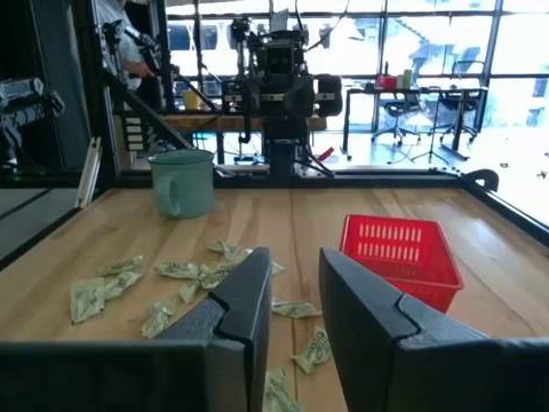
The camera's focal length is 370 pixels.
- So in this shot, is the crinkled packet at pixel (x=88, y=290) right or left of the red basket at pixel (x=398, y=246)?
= left
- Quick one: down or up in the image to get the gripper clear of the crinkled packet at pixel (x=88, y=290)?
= up
